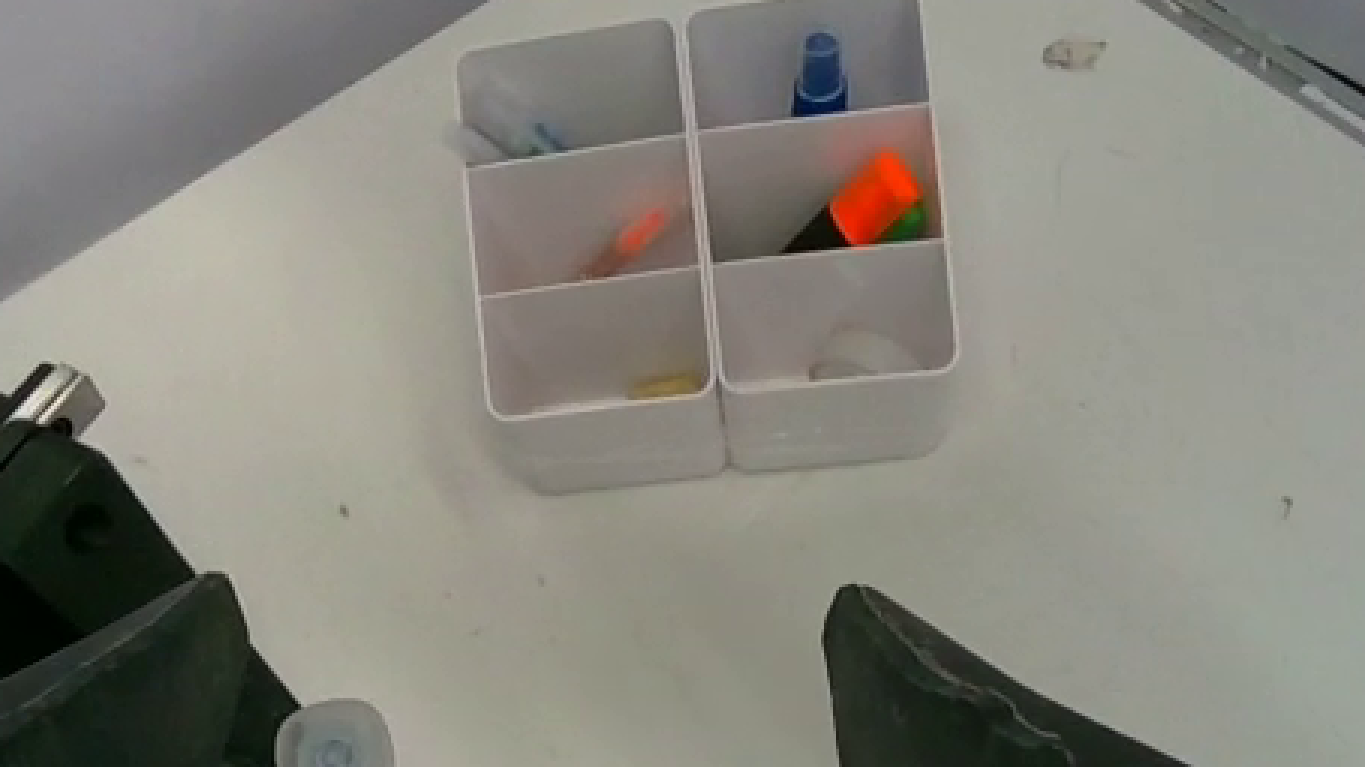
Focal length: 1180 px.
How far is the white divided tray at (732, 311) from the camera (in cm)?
48.4
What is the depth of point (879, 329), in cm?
49.4
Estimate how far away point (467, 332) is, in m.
0.595
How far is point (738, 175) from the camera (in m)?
0.493
